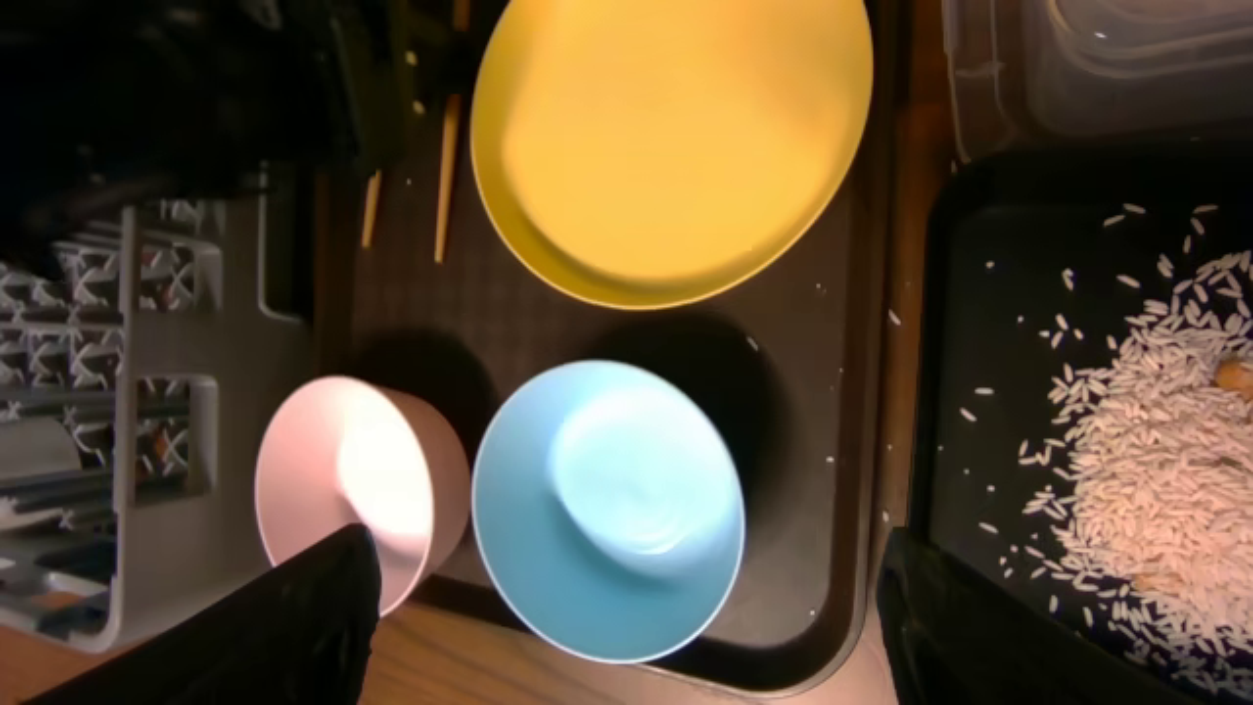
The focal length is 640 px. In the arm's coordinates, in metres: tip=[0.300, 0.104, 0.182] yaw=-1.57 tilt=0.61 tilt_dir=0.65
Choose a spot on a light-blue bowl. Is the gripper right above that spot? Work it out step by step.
Light-blue bowl: at (607, 482)
Where the gripper would land: (800, 451)
Error right in the image ≈ -0.088 m
Error up in the image ≈ -0.019 m
Image right, in the arm's axes = (cos(yaw), sin(yaw)) = (cos(-1.57), sin(-1.57)) = (0.001, -1.000)
Image up, in the arm's axes = (-sin(yaw), cos(yaw)) = (1.000, 0.001)
Move = error right × image right + error up × image up = -0.088 × (0.001, -1.000) + (-0.019) × (1.000, 0.001) = (-0.019, 0.088) m
Goal = tip + move = (0.300, 0.104) + (-0.019, 0.088) = (0.281, 0.192) m
Length of the move = √((-0.019)² + 0.088²) = 0.090 m
Lined up (within 0.02 m)? 0.090 ≥ 0.02, so no
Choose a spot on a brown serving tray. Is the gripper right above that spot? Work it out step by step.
Brown serving tray: at (451, 329)
Where the gripper would land: (800, 451)
Error right in the image ≈ -0.182 m
Error up in the image ≈ 0.056 m
Image right, in the arm's axes = (cos(yaw), sin(yaw)) = (cos(-1.57), sin(-1.57)) = (0.001, -1.000)
Image up, in the arm's axes = (-sin(yaw), cos(yaw)) = (1.000, 0.001)
Move = error right × image right + error up × image up = -0.182 × (0.001, -1.000) + 0.056 × (1.000, 0.001) = (0.056, 0.182) m
Goal = tip + move = (0.300, 0.104) + (0.056, 0.182) = (0.356, 0.286) m
Length of the move = √(0.056² + 0.182²) = 0.190 m
Lined up (within 0.02 m)? 0.190 ≥ 0.02, so no
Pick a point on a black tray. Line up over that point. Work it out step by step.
Black tray: at (1020, 212)
Where the gripper would land: (800, 451)
Error right in the image ≈ 0.083 m
Error up in the image ≈ 0.094 m
Image right, in the arm's axes = (cos(yaw), sin(yaw)) = (cos(-1.57), sin(-1.57)) = (0.001, -1.000)
Image up, in the arm's axes = (-sin(yaw), cos(yaw)) = (1.000, 0.001)
Move = error right × image right + error up × image up = 0.083 × (0.001, -1.000) + 0.094 × (1.000, 0.001) = (0.094, -0.083) m
Goal = tip + move = (0.300, 0.104) + (0.094, -0.083) = (0.394, 0.021) m
Length of the move = √(0.094² + (-0.083)²) = 0.125 m
Lined up already (within 0.02 m)? 0.125 ≥ 0.02, so no
